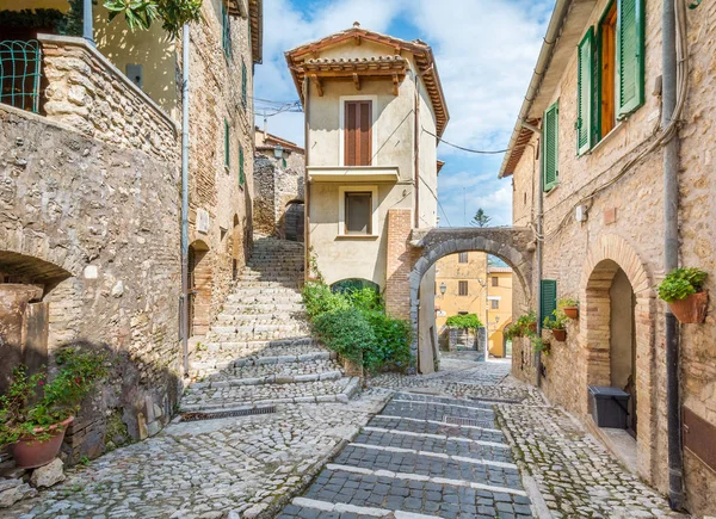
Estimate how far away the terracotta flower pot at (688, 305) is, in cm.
334.2
